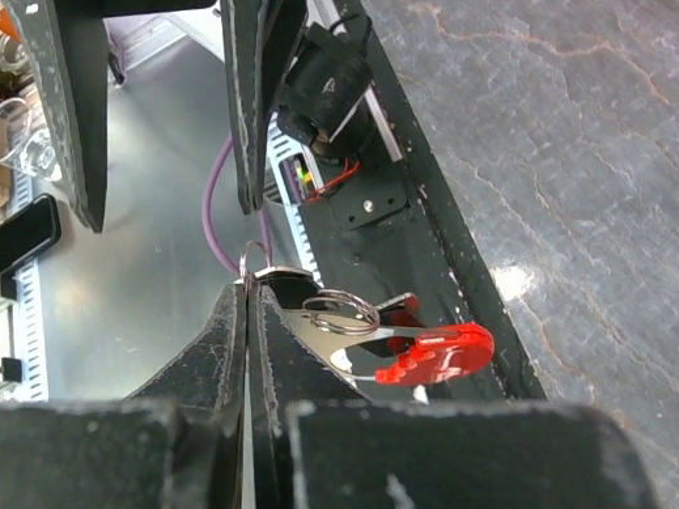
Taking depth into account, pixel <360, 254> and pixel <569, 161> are 194 millimeters apart.
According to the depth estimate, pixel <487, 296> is 503 millimeters from the camera.
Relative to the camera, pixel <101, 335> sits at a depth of 610 millimeters.
